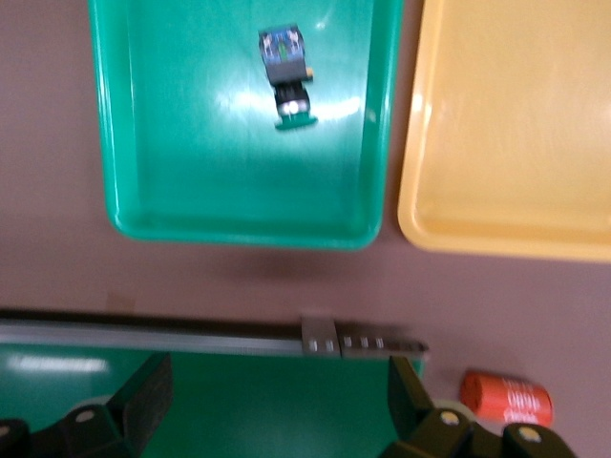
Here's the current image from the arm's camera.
Find the distance between the trays at 258,191 and the spot at pixel 463,115. Give it in inches.
Answer: about 8.0 inches
At what distance from the camera does the trays at 258,191 appear? Give it in inches.
Answer: about 14.0 inches
How far back from the lens is the spot at pixel 19,229? Give it in inches.
Answer: about 14.3 inches
Distance from the spot at pixel 19,229 to the spot at pixel 271,115? Give it in inches.
Answer: about 10.8 inches
So how far away from us is the spot at pixel 320,302 in this picture? Give it in inches.
Answer: about 15.2 inches
For this image, determine the depth of the spot at pixel 130,93. Give it in inches.
Answer: about 12.9 inches
depth from camera for the spot at pixel 263,273
Give it in inches.
Answer: about 14.8 inches
What's the distance from my viewpoint to the spot at pixel 271,115? Give it in inches.
Answer: about 13.3 inches
